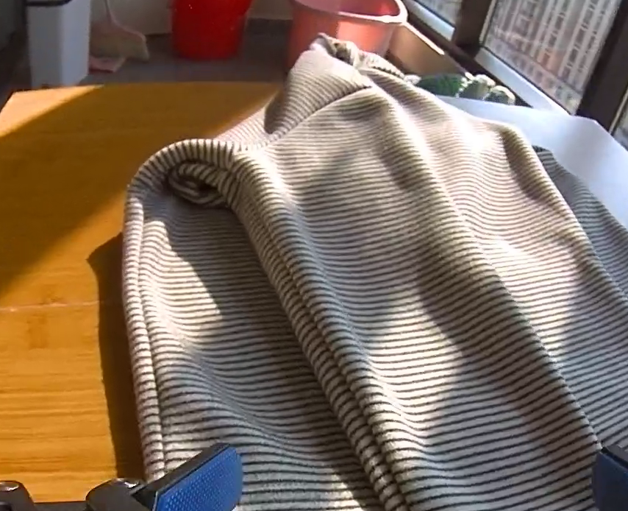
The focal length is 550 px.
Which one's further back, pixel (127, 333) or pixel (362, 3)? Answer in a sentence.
Between pixel (362, 3) and pixel (127, 333), the one that lies farther from the camera is pixel (362, 3).
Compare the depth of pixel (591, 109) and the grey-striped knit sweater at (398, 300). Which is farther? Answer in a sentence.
Between pixel (591, 109) and the grey-striped knit sweater at (398, 300), the object deeper in the scene is pixel (591, 109).
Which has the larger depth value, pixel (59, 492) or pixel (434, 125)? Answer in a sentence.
Comparing pixel (59, 492) with pixel (434, 125), the object at greater depth is pixel (434, 125).
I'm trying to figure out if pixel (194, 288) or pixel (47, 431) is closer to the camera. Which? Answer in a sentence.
When pixel (194, 288) and pixel (47, 431) are compared by distance to the camera, the closer is pixel (47, 431).
